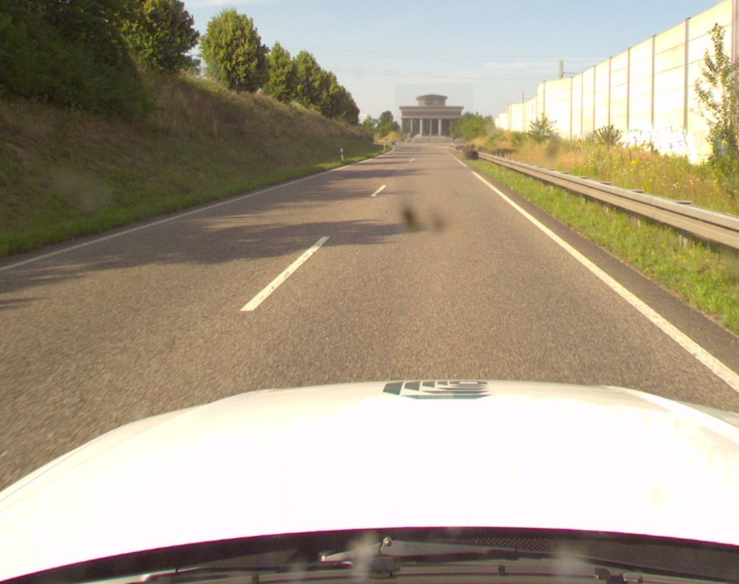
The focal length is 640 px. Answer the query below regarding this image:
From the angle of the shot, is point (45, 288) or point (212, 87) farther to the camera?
point (212, 87)

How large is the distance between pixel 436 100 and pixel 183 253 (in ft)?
108

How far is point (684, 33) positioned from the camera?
26.2 m

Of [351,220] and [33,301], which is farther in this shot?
[351,220]

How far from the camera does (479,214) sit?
42.4 ft

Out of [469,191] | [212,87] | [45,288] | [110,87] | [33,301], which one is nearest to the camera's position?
[33,301]

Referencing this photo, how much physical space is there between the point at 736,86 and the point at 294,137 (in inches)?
1669

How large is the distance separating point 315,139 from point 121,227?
156ft

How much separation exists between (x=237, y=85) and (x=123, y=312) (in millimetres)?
46678

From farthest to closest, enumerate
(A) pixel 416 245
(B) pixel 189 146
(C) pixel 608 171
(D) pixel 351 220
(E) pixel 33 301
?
1. (B) pixel 189 146
2. (C) pixel 608 171
3. (D) pixel 351 220
4. (A) pixel 416 245
5. (E) pixel 33 301

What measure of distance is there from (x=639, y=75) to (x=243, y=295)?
33768 mm

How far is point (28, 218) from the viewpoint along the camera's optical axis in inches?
555

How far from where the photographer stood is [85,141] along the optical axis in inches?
799

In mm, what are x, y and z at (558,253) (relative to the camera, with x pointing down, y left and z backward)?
(-502, -2531, -8424)

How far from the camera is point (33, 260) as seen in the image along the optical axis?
351 inches

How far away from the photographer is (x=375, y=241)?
965 centimetres

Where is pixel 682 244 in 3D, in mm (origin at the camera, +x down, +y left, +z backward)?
(-606, -4233, -8366)

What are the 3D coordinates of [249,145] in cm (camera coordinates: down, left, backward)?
(-802, 659, -3506)

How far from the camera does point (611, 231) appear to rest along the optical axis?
948 cm

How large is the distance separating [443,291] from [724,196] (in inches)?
296

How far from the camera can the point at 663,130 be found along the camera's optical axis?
97.9 ft

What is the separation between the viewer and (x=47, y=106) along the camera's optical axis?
2048 centimetres
